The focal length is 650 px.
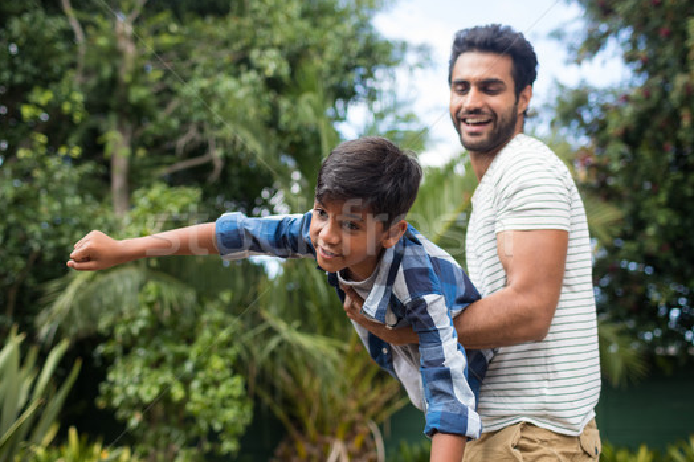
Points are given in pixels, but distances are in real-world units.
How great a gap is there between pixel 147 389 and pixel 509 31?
4081 mm

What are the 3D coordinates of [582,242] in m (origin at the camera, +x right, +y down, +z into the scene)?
(0.44, 0.02, 1.23)

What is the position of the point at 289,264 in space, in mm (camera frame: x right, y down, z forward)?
(-392, 225, 4429)

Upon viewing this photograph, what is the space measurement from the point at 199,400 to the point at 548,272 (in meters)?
3.95

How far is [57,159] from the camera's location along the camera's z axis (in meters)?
5.55

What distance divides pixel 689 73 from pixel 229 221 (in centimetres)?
551

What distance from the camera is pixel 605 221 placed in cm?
462

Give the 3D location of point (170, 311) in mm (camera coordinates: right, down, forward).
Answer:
(-1308, 597, 4799)

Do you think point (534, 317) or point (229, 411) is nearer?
point (534, 317)

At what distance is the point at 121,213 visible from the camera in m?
6.08

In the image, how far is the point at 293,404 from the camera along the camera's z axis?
18.2 feet

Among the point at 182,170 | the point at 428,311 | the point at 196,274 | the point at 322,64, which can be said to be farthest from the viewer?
the point at 182,170

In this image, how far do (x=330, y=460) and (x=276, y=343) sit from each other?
98 cm

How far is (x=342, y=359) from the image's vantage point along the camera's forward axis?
4707 millimetres

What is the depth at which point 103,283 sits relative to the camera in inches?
165

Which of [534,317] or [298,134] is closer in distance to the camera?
[534,317]

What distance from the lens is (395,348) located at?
127cm

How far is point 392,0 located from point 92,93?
3.34 m

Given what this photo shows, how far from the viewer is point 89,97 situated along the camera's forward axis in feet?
22.0

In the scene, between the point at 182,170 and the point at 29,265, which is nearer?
the point at 29,265

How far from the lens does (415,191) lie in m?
1.18

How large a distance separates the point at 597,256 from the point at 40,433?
17.4ft

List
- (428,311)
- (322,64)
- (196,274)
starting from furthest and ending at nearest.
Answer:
(322,64) → (196,274) → (428,311)
